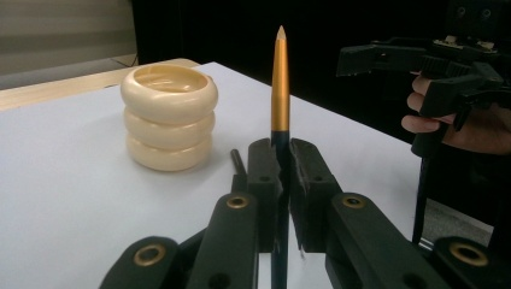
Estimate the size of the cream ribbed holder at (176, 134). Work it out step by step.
Actual size ≈ 12.7 cm
Edge pixels: (169, 64), (169, 170)
Size in the image = 170 - 64 = 106 px
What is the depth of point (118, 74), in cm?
52.3
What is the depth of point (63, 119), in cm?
34.0
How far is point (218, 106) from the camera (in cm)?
45.8
